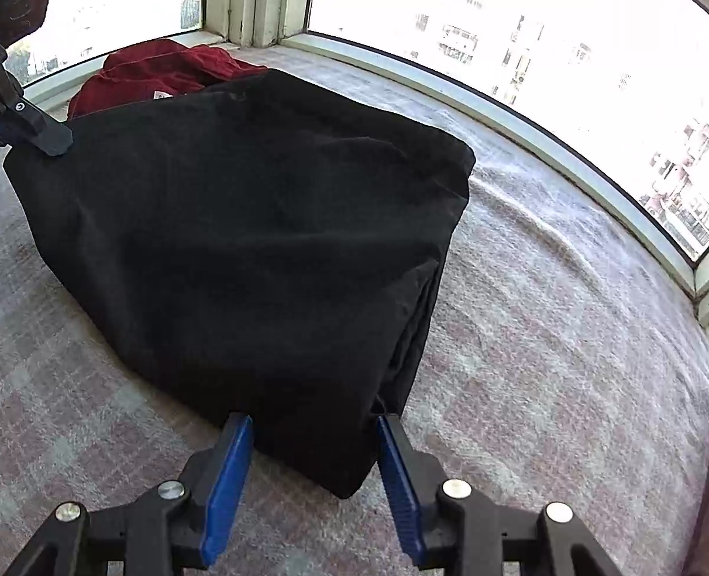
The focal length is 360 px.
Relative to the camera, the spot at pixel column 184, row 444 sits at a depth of 10.9 centimetres.
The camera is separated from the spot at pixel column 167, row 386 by 11.9 centimetres.
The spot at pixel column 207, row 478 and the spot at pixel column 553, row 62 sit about 47.4 centimetres from each other.
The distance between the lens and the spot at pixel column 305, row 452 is 11.2 centimetres.
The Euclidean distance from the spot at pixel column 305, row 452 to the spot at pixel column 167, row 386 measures 5.8 centimetres.
